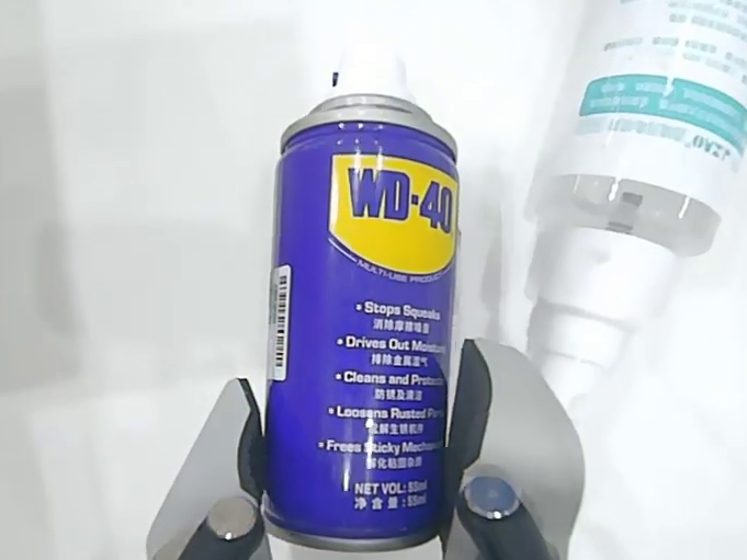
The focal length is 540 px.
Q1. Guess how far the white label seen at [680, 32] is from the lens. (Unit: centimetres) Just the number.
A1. 10.2

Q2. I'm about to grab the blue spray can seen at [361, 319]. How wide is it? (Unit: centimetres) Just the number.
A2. 3.9

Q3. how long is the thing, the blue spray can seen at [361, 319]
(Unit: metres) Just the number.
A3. 0.090

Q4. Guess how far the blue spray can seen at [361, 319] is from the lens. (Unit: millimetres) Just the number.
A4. 108

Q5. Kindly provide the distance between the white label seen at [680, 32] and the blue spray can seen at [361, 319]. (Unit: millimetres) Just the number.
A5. 87

